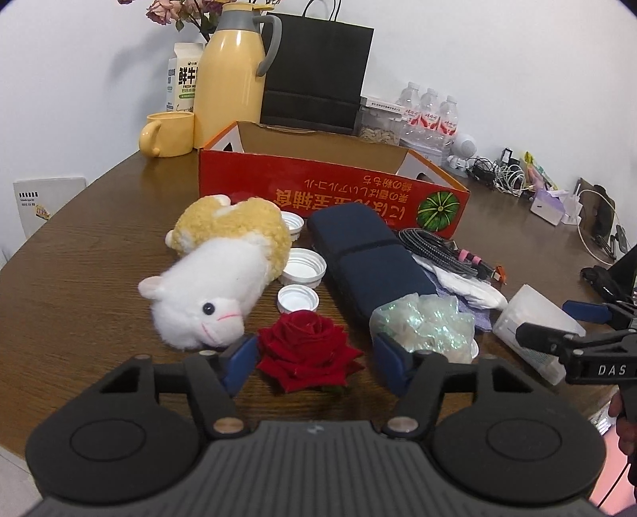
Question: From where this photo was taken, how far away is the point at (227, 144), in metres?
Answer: That's 0.388 metres.

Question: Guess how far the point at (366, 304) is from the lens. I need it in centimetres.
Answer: Depth: 20.4 centimetres.

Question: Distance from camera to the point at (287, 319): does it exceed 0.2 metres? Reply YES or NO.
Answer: NO

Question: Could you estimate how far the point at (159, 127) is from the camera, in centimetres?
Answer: 43.0 centimetres, roughly.

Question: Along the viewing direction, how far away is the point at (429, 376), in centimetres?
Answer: Close to 8.2 centimetres.

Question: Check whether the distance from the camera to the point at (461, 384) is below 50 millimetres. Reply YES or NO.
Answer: NO

